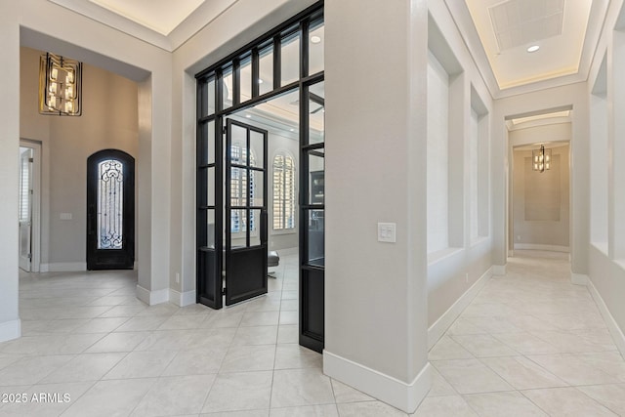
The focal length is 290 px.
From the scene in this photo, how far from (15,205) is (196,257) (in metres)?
1.81

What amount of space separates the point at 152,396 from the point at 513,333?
3.21 m

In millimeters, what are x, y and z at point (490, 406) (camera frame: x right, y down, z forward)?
(1118, 1243, 1843)

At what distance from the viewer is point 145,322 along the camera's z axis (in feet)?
10.4

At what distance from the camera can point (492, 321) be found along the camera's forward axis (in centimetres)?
323

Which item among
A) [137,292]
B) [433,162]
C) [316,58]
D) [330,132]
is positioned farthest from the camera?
[137,292]

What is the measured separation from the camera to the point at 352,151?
6.72ft

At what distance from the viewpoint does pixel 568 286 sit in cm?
469

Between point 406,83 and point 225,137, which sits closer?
point 406,83

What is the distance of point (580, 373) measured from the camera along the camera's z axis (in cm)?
221

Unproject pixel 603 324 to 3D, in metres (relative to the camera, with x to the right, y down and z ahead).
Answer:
(3.10, 1.24, 3.14)

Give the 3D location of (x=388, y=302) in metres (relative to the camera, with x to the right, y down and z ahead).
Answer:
(0.48, 0.60, 1.87)

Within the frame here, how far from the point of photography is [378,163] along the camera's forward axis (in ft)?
6.29

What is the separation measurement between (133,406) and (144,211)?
103 inches

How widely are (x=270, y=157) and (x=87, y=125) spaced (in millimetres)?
3889

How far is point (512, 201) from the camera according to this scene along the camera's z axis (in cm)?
853

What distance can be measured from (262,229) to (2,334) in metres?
2.70

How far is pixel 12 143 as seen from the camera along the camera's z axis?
276 cm

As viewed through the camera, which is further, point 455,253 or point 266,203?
point 266,203

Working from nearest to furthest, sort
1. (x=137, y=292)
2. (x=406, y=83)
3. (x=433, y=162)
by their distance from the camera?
(x=406, y=83)
(x=433, y=162)
(x=137, y=292)

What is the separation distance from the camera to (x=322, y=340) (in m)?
2.51

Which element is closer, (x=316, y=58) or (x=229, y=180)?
(x=316, y=58)

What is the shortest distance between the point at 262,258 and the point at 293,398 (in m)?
2.35
